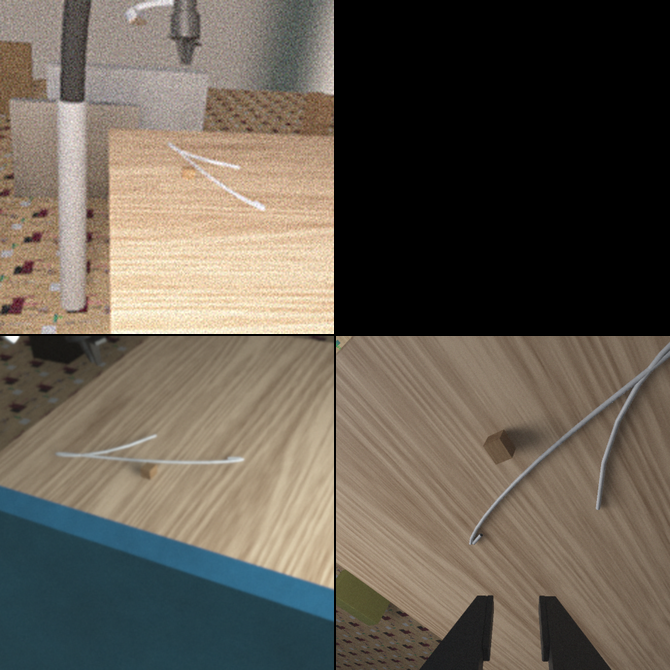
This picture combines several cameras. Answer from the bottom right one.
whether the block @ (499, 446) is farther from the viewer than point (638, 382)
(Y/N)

Y

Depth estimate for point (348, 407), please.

~341 millimeters

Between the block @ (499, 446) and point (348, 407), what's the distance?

~174 millimeters

